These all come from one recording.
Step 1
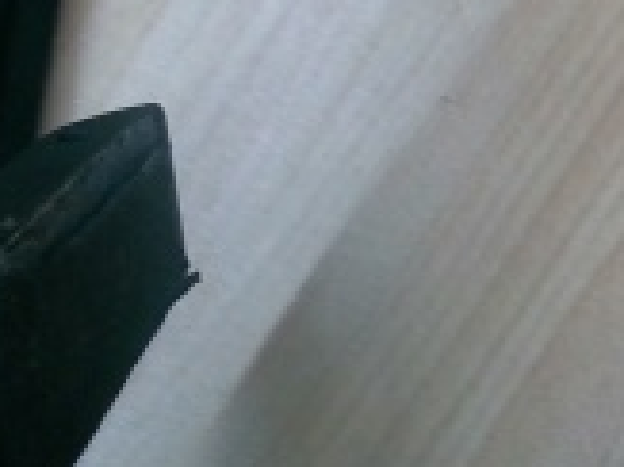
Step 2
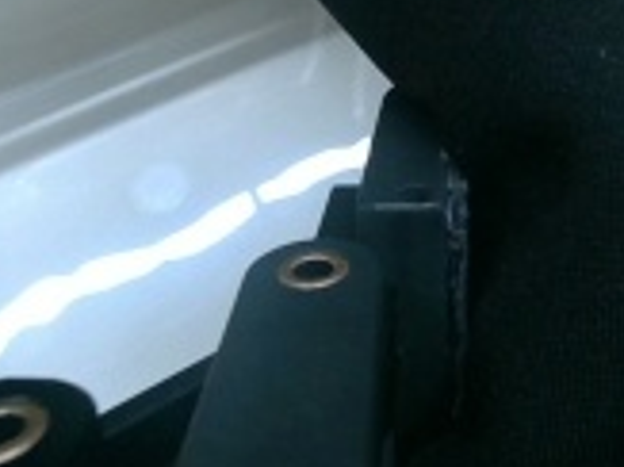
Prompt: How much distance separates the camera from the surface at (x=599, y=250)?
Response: approx. 8.2 centimeters

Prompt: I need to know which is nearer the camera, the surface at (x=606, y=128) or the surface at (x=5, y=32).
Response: the surface at (x=606, y=128)

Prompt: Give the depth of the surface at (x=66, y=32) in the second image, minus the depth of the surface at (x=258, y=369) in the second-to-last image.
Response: 13.6 centimeters

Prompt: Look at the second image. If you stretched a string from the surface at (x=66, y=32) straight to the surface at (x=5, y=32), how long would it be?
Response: approx. 1.6 centimeters

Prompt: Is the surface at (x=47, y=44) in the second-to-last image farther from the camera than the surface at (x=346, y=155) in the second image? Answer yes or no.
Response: no

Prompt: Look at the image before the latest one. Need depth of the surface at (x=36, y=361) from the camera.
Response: approx. 7.2 centimeters

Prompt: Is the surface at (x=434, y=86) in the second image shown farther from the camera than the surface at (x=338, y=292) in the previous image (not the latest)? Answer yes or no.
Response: no

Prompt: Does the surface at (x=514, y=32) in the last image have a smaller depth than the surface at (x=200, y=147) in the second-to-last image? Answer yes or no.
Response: yes

